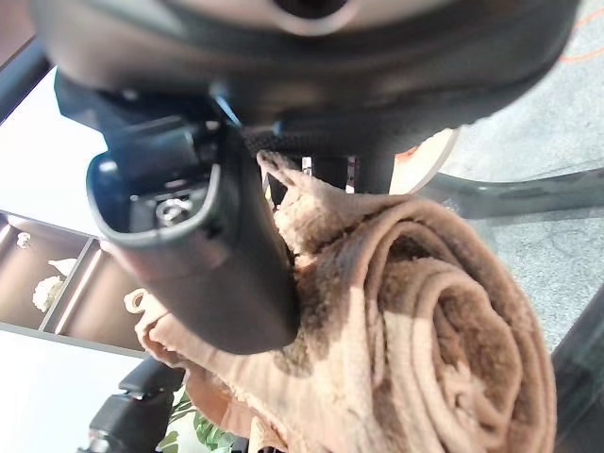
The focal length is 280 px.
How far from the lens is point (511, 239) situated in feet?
1.901

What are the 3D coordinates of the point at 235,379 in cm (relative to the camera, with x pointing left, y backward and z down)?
(1.9, -8.0, 4.1)

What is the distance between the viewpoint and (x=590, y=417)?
0.178m

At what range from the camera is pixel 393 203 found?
75 mm

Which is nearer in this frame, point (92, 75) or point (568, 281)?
point (92, 75)

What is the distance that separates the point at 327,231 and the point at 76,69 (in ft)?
0.198

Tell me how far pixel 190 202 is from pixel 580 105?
2.586 feet

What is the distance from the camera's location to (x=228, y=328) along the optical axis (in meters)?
0.067

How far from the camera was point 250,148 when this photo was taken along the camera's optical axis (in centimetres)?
6.8

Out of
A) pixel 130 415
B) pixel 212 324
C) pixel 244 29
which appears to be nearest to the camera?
pixel 244 29

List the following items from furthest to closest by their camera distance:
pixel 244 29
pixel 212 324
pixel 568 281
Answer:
pixel 568 281
pixel 212 324
pixel 244 29

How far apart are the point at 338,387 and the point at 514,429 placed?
5.1cm

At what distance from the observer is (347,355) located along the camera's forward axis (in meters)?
0.068

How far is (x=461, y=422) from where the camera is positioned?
7.0 cm

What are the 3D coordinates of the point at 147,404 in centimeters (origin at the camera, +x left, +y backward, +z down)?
(7.6, -14.1, 8.5)

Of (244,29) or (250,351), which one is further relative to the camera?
(250,351)

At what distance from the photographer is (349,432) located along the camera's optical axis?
2.75 inches

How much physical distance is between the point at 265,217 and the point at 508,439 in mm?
86

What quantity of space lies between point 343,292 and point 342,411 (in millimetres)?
30

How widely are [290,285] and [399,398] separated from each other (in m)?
0.038

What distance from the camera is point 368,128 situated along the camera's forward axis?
61 millimetres

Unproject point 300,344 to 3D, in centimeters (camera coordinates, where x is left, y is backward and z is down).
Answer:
(0.0, -7.6, 3.0)

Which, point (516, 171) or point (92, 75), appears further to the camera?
point (516, 171)
